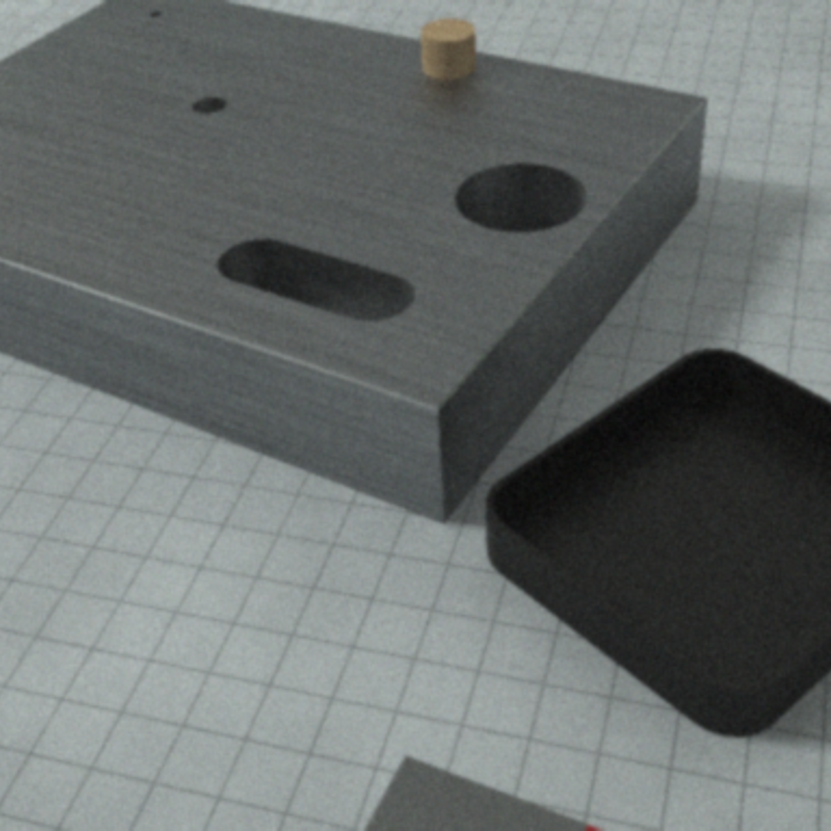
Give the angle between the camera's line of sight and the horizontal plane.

about 41°

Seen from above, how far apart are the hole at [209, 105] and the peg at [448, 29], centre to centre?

about 7 centimeters

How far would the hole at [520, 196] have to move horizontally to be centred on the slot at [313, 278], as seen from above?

about 6 centimeters

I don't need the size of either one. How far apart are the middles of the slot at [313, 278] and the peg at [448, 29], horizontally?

about 11 centimeters

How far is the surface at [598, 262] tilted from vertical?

about 0°

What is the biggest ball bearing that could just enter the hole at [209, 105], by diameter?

about 1 centimeter

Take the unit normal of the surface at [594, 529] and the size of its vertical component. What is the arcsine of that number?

about 90°

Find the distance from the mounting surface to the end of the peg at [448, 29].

about 1 centimeter

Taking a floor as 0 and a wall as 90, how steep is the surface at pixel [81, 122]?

about 0°

